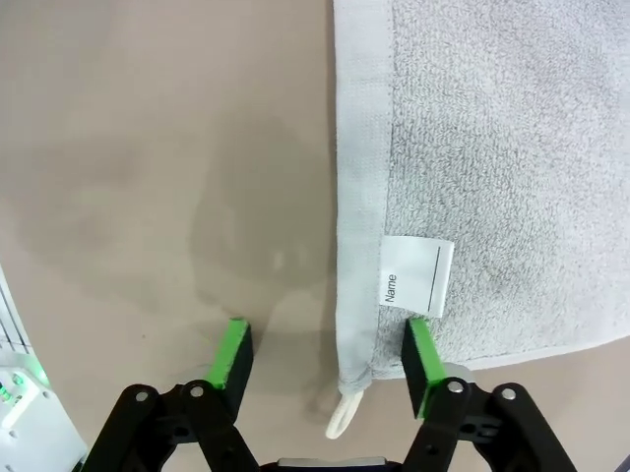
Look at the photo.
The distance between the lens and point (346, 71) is 10.8 centimetres.
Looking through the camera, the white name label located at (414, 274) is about 13.6 centimetres away.
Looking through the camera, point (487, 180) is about 12.4 centimetres away.
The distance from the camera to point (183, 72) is 10.5 centimetres.
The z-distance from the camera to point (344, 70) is 10.8 centimetres.
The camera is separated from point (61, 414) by 33.0 centimetres.
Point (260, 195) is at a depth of 12.4 centimetres.
